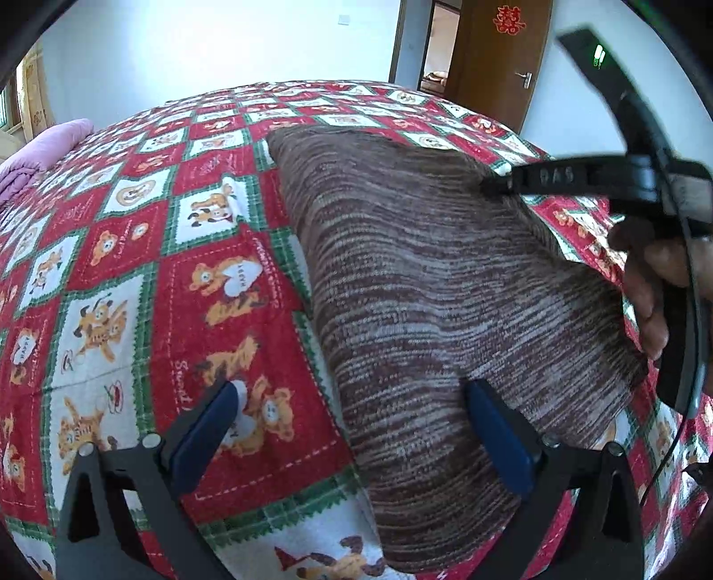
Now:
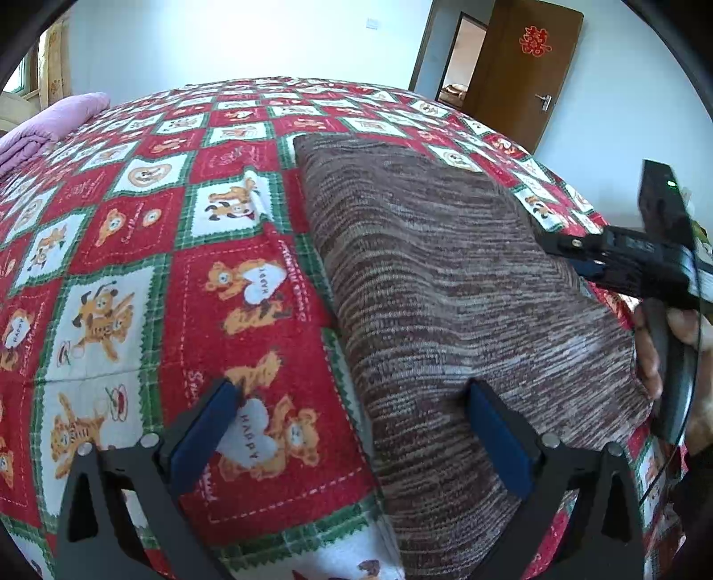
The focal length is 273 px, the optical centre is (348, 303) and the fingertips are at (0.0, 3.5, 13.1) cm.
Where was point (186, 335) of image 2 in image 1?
[172, 331]
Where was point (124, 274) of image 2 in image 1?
[118, 285]
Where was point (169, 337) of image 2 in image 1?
[157, 334]
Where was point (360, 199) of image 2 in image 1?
[330, 185]
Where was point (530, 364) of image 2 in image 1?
[500, 332]
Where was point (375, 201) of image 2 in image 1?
[345, 185]
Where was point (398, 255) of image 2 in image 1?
[368, 232]
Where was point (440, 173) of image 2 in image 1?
[409, 153]
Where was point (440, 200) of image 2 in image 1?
[409, 175]
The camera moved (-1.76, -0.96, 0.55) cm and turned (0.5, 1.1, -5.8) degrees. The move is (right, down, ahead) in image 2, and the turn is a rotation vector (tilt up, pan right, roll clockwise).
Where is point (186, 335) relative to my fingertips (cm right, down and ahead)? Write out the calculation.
Match in image 1: (172, 331)
Lens distortion: too large to triangulate
Estimated depth: about 11.7 cm
Right of the camera: about -8.0 cm
Down from the camera: about 1.6 cm
From the fingertips = (right, down, depth) - fingertips = (-8.0, 1.6, 11.7) - (0.0, 3.5, 13.1) = (-8.0, -1.9, -1.4) cm
If I closed now, would that point be between the fingertips? no
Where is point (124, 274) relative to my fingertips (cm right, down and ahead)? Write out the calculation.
Match in image 1: (118, 285)
Lens distortion: too large to triangulate
Estimated depth: about 13.2 cm
Right of the camera: about -14.5 cm
Down from the camera: about -1.9 cm
From the fingertips = (right, down, depth) - fingertips = (-14.5, -1.9, 13.2) - (0.0, 3.5, 13.1) = (-14.5, -5.4, 0.1) cm
If I closed now, would that point be between the fingertips? no
